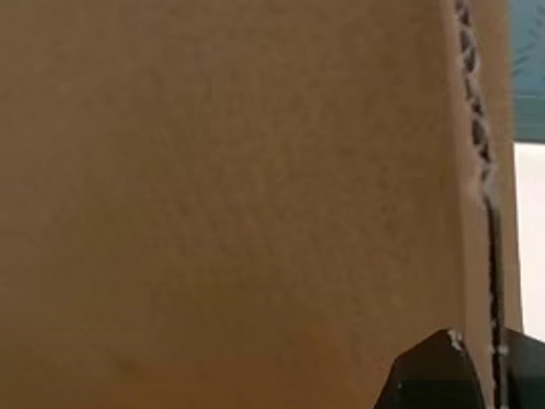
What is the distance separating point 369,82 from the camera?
3.68 inches

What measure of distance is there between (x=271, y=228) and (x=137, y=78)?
28 millimetres

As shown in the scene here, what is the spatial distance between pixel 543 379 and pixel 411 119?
0.114 ft

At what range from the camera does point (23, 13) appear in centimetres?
11.6

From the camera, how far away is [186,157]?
0.392ft

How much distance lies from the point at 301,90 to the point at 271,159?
1.4 cm

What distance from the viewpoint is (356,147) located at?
0.101 m

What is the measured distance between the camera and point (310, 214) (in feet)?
0.376

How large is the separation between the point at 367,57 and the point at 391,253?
3.1 centimetres

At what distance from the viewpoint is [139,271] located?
0.145m

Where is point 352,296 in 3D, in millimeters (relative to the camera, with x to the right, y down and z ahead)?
(12, 14, 122)

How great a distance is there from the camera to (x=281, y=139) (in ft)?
0.352

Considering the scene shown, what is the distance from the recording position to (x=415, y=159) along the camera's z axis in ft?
0.317

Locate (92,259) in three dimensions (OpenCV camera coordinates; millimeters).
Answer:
(-32, 10, 149)

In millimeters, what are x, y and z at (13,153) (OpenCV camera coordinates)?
(-42, -8, 139)

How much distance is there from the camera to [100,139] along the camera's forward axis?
12.6 centimetres
